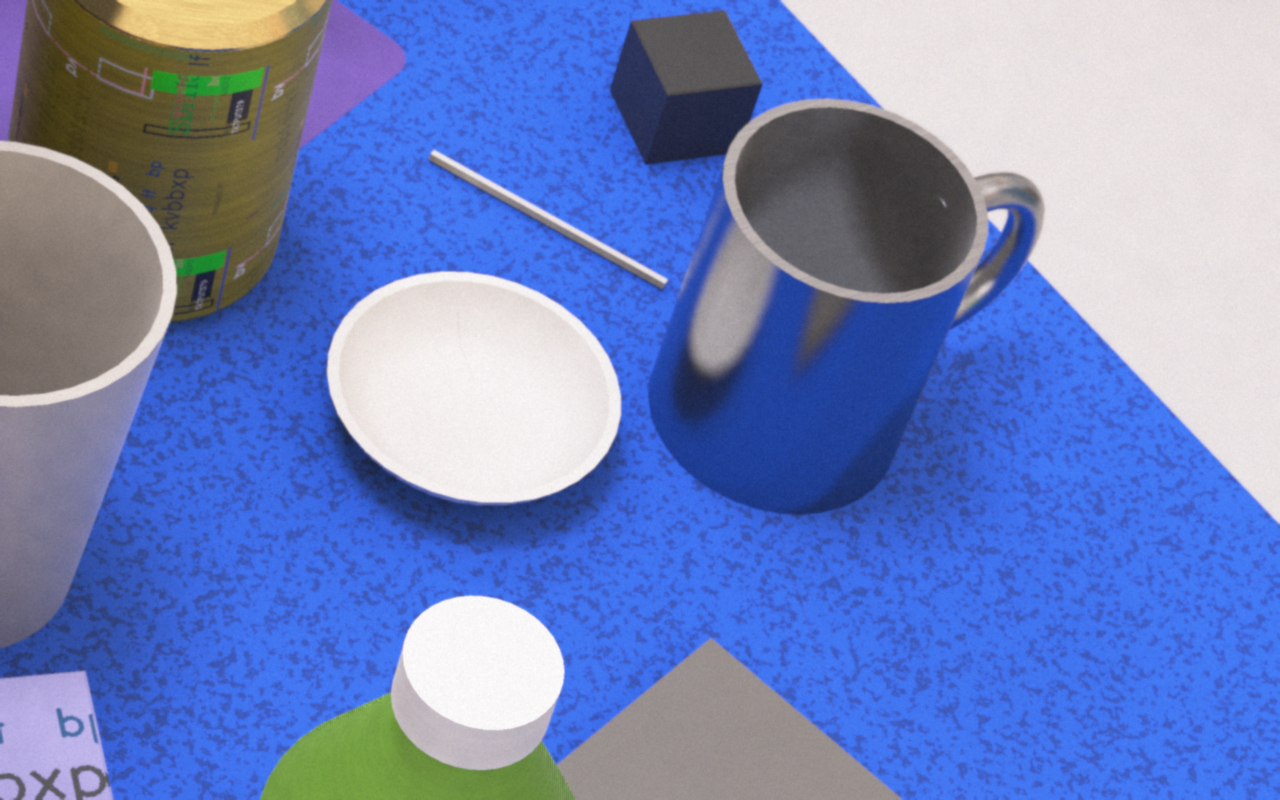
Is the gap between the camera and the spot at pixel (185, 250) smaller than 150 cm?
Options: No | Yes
Yes
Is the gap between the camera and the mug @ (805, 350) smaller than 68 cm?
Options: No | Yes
No
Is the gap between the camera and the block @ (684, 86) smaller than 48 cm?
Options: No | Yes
No
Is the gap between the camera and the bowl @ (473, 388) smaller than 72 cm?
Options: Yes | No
No
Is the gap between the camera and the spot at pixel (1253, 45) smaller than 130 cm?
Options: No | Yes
No
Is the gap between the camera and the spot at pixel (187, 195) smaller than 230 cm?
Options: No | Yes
Yes
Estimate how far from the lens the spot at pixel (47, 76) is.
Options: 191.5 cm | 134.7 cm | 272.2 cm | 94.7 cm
94.7 cm
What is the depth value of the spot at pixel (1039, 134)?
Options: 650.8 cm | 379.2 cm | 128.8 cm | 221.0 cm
221.0 cm
